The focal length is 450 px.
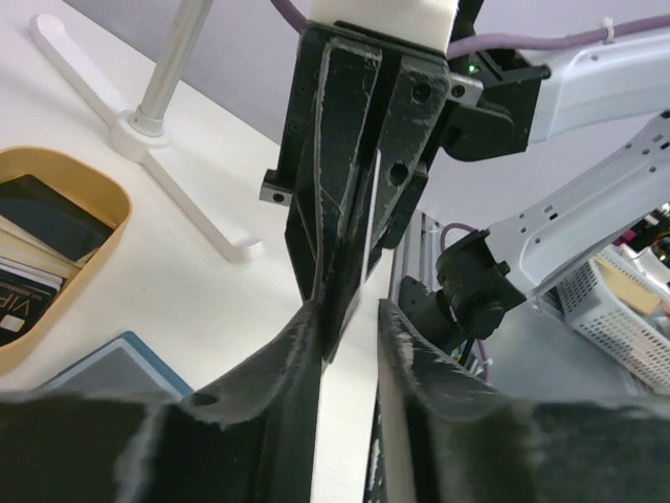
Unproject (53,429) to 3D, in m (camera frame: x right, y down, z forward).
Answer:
(-0.020, 0.013, 0.033)

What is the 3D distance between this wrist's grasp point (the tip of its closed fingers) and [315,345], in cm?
2.0

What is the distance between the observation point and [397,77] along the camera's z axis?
0.173 m

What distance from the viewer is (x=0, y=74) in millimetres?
453

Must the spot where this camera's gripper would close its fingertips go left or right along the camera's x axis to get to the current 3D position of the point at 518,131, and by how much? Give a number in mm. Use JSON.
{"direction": "right", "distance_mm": 115}

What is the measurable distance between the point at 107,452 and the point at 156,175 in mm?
479

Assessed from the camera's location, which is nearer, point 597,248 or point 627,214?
point 627,214

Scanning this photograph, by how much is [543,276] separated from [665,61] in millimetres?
204

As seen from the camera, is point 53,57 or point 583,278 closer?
point 53,57

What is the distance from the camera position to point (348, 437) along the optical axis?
39.4cm

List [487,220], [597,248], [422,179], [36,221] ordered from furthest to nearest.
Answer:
[487,220] > [597,248] > [36,221] > [422,179]

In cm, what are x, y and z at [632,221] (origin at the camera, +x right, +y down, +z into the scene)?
(26.5, -2.7, 38.9)

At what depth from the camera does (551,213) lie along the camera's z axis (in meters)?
0.413

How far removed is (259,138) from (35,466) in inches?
25.29

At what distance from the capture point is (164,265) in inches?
16.12

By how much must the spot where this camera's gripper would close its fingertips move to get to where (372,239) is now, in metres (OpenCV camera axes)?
(0.011, -0.024, 0.035)

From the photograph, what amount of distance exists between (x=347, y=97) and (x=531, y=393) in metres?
0.560

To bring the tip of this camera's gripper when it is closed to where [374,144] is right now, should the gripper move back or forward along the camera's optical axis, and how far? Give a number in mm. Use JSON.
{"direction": "forward", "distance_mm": 34}

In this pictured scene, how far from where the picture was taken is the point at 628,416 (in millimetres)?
32

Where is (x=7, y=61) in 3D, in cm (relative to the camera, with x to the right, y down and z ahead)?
(-33.2, -19.3, 47.1)

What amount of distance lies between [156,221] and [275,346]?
373 millimetres

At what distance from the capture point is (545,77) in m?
0.272

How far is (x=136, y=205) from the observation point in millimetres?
436

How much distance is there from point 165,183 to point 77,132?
0.097 m

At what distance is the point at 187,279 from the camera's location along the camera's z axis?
0.412 m

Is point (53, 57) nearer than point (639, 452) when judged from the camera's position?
No

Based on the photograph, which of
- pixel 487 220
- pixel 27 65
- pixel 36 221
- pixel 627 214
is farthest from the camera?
pixel 487 220
